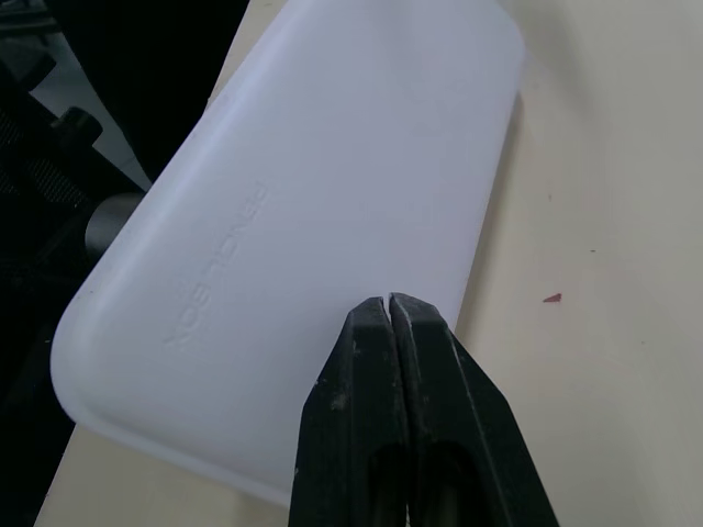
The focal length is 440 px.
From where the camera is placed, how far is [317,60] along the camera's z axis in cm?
11.1

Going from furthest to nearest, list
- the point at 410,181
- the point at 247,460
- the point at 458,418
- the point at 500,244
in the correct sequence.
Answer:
the point at 500,244
the point at 410,181
the point at 247,460
the point at 458,418

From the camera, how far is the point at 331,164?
0.104 m

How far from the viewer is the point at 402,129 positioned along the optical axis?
0.120m

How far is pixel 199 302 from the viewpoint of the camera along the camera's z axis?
8.3cm

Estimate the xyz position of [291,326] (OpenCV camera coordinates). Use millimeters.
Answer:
(-10, 14, 92)

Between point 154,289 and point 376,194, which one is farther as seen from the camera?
point 376,194

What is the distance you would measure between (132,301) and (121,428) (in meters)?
0.022

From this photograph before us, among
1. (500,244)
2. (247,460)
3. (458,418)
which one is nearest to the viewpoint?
(458,418)

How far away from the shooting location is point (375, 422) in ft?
0.198

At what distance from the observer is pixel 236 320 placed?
0.086m

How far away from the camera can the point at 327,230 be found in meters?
0.101

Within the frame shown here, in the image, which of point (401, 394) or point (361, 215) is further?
point (361, 215)

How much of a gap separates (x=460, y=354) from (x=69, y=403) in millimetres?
66

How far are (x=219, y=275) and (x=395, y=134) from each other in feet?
0.207

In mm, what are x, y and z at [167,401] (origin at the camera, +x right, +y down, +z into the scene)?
(-31, 25, 77)

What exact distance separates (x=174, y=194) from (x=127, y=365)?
0.032 meters

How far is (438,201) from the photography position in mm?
126

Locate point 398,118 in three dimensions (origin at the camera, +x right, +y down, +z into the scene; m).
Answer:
(0.016, -0.040, 0.119)

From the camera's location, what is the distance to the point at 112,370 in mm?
73

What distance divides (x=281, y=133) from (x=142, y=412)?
64 mm

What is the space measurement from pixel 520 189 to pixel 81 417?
161 mm
